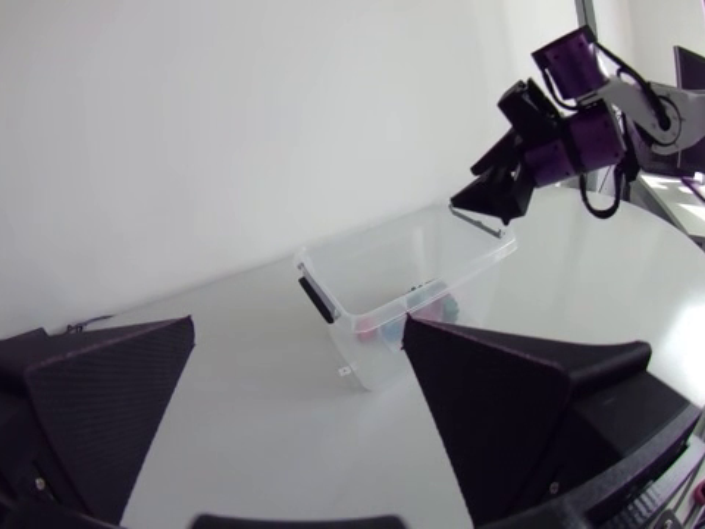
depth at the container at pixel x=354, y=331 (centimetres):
35.1
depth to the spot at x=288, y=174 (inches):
28.3
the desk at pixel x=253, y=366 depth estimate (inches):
20.9
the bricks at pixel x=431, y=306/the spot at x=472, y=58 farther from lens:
spot at x=472, y=58
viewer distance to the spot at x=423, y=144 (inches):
32.8
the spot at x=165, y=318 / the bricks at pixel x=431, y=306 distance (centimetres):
57.3
